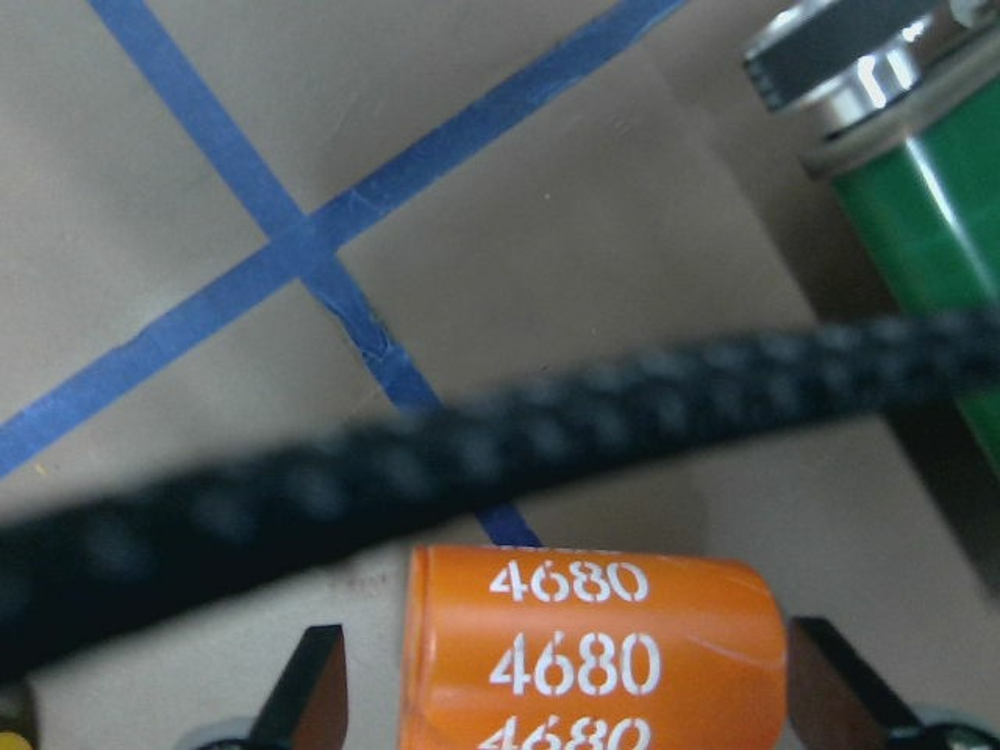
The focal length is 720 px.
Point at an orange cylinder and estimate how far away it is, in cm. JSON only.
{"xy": [542, 649], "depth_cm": 12.9}
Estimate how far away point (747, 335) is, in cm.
18.7
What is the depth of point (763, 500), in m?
0.194
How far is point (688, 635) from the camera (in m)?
0.132
